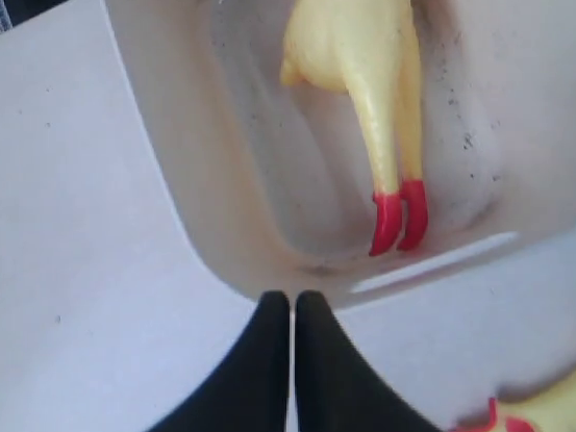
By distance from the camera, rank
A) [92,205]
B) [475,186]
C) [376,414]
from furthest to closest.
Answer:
1. [92,205]
2. [475,186]
3. [376,414]

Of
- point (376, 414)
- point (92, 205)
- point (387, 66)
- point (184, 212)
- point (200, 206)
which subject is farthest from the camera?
point (92, 205)

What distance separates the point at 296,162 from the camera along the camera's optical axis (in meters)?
0.332

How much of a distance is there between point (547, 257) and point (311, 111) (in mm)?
170

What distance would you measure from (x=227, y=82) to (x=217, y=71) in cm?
1.0

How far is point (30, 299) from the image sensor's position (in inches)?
13.85

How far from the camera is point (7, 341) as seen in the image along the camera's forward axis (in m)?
0.352

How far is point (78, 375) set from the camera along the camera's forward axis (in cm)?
34.5

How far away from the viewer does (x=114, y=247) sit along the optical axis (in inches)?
13.67

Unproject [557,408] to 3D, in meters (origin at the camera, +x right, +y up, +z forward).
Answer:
(0.145, -0.104, 0.284)

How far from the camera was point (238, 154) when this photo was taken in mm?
331

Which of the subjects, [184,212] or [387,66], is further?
[387,66]

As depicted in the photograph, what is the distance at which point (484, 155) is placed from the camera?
320 mm

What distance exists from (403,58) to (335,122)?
74mm

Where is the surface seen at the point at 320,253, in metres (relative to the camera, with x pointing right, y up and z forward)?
(0.021, -0.024, 0.328)

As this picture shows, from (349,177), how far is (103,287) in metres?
0.179

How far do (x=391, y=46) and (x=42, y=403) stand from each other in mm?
312

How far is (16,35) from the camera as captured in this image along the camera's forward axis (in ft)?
1.203

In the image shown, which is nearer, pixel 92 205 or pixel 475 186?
pixel 475 186

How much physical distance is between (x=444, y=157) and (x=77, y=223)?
247 mm

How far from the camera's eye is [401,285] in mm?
316

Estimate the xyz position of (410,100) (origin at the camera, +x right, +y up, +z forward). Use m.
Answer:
(0.070, 0.066, 0.291)

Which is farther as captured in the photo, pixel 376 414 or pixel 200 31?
pixel 200 31
